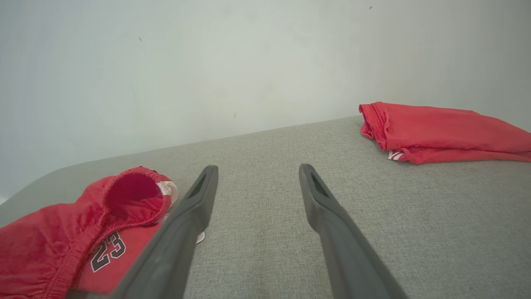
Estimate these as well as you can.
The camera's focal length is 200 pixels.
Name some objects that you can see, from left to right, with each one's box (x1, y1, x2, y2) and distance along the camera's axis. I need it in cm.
folded red cloth: [0, 167, 177, 298], 20.6 cm
folded red cloth: [359, 102, 531, 164], 27.9 cm

